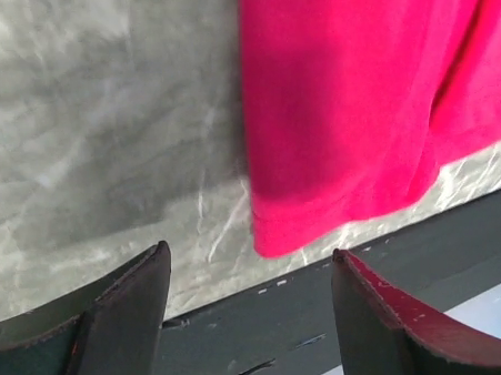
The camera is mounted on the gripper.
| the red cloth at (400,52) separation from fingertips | 9cm |
